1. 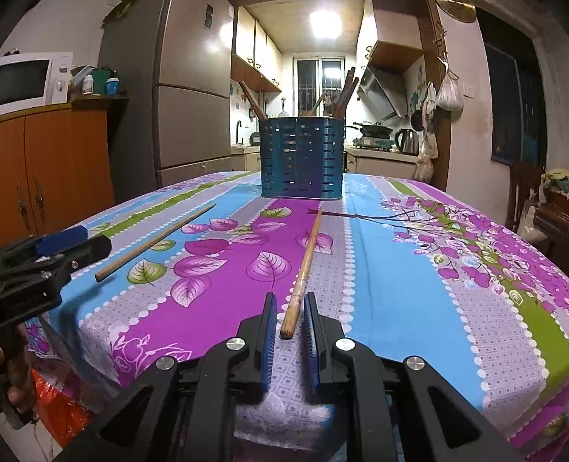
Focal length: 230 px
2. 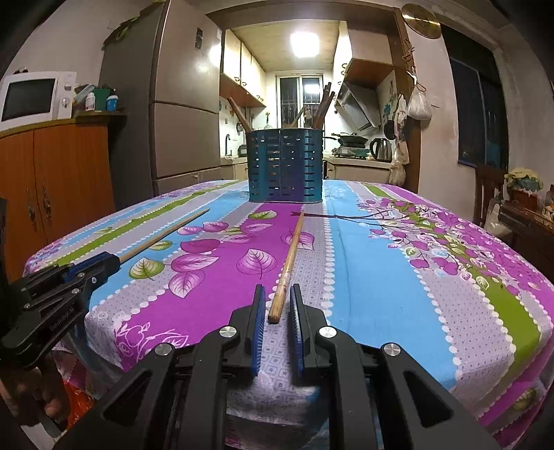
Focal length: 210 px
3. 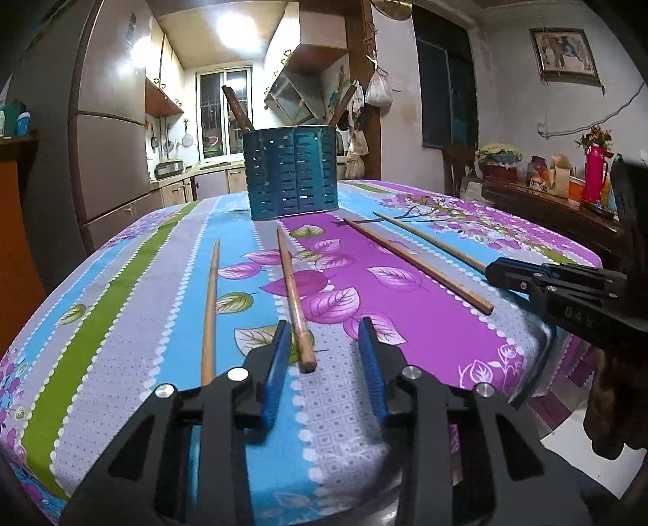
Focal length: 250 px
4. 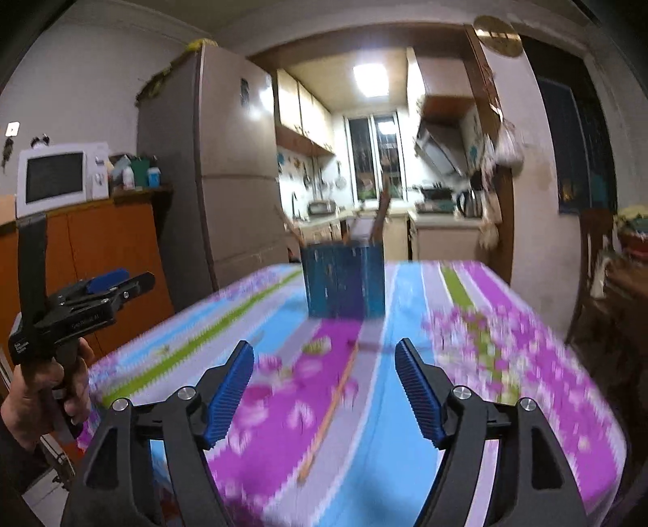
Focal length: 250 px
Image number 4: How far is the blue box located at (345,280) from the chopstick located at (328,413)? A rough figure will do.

around 9 inches

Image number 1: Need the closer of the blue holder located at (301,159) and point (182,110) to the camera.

the blue holder located at (301,159)

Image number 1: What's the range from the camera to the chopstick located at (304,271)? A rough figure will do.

around 7 inches

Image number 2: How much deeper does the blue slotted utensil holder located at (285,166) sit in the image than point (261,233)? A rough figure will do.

around 5 inches

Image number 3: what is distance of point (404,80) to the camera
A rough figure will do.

around 48 inches

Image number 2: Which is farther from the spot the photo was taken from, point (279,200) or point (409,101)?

point (409,101)

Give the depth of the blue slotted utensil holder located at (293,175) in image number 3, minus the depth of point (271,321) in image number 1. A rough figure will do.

10 inches

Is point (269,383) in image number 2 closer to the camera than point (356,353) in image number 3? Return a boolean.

true

